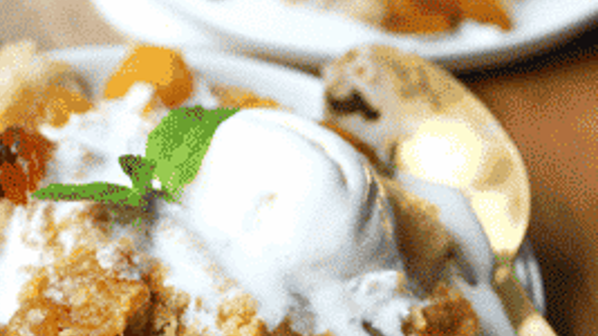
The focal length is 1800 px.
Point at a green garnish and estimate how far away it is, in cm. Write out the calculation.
Location: (155, 164)
Edges: (39, 198), (238, 108)
Size in pixels = √((238 − 39)² + (198 − 108)²) = 218 px
Physical size ≈ 4.7 cm
Depth = focal length × physical size ÷ size in pixels = 1800 × 4.7 ÷ 218 = 38.8 cm
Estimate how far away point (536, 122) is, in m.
0.493
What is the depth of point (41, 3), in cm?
53.3
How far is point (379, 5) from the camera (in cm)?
50.3
